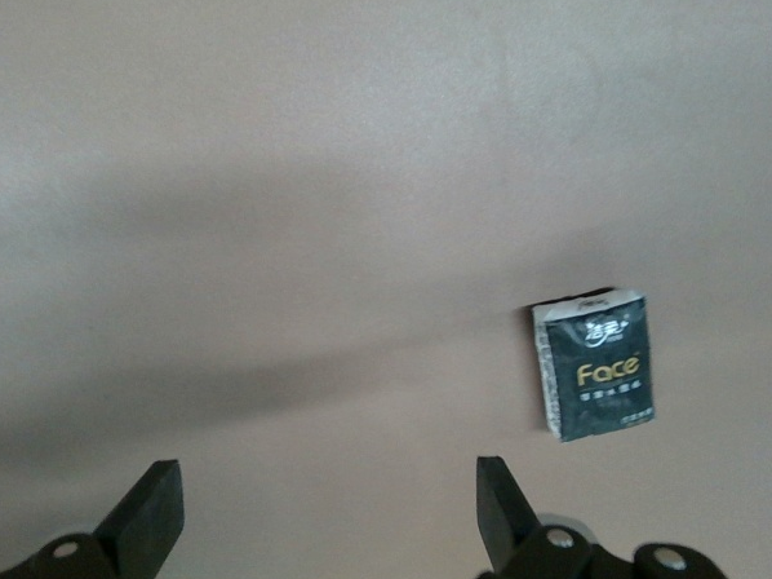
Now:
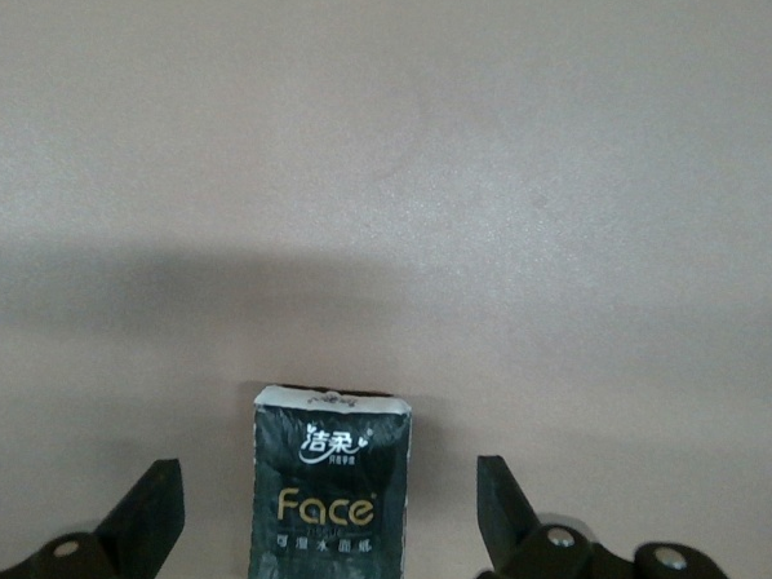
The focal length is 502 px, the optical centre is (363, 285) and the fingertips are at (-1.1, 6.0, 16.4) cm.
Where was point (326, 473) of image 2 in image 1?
[606, 349]
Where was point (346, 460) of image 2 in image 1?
[617, 337]
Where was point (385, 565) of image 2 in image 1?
[649, 391]
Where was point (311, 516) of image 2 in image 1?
[602, 377]
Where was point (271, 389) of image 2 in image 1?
[546, 308]
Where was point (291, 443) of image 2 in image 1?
[578, 338]
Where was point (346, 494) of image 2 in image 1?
[620, 357]
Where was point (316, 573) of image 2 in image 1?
[608, 409]
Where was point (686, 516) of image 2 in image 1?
out of view
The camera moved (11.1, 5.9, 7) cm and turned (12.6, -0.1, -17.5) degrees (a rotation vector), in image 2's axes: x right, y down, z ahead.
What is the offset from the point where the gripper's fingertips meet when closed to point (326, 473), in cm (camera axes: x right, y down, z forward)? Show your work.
Match in image 1: (606, 349)
Lens distortion: small
Corrected for the turn = (606, 349) rotated by (-12.6, 0.1, 17.5) degrees = (574, 542)
Parallax in x = 574 - 326 = 248 px
Pixels from centre = 574 - 363 = 211 px
Depth = (focal length · move right - pixels from centre · move ahead) / parallax = (502 · 11.1 - 211 · 7) / 248 = (5572.2 - 1477) / 248 = 4095.2 / 248 = 16.5 cm
Right of the camera = (x - centre x) · depth / focal length = (326 - 363) · 16.5 / 502 = -1.2 cm
Down from the camera = (y - centre y) · depth / focal length = (473 - 285) · 16.5 / 502 = 6.2 cm
Offset = (right, down, depth) - fingertips = (-1.2, 6.2, 16.5) - (-1.1, 6.0, 16.4) = (-0.1, 0.2, 0.1) cm
Would the fingertips close on that exact spot? yes
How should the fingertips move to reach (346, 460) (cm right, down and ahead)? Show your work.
Match in image 1: (617, 337)
Lens distortion: small
Corrected for the turn = (617, 337) rotated by (-12.6, 0.1, 17.5) degrees = (588, 533)
Parallax in x = 588 - 346 = 242 px
Pixels from centre = 588 - 363 = 225 px
Depth = (focal length · move right - pixels from centre · move ahead) / parallax = (502 · 11.1 - 225 · 7) / 242 = (5572.2 - 1575) / 242 = 3997.2 / 242 = 16.5 cm
Right of the camera = (x - centre x) · depth / focal length = (346 - 363) · 16.5 / 502 = -0.6 cm
Down from the camera = (y - centre y) · depth / focal length = (460 - 285) · 16.5 / 502 = 5.8 cm
Offset = (right, down, depth) - fingertips = (-0.6, 5.8, 16.5) - (-1.1, 6.0, 16.4) = (0.5, -0.2, 0.1) cm
Would the fingertips close on that exact spot? yes
